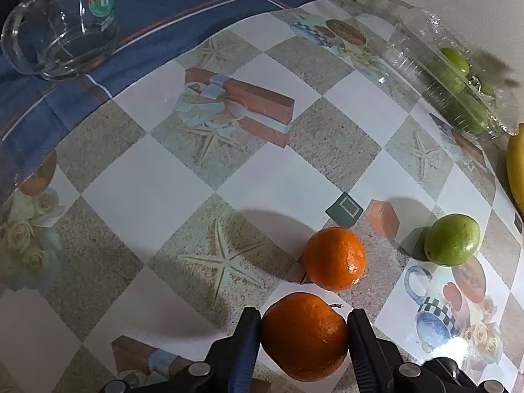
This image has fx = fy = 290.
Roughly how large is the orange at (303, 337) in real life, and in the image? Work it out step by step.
True size ≈ 3.2 cm
Opposite edges: (277, 364), (332, 309)
Size in pixels = sqrt((332 - 277)^2 + (364 - 309)^2) = 78 px
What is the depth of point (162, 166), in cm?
16.6
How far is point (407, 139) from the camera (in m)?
0.24
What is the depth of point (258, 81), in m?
0.21
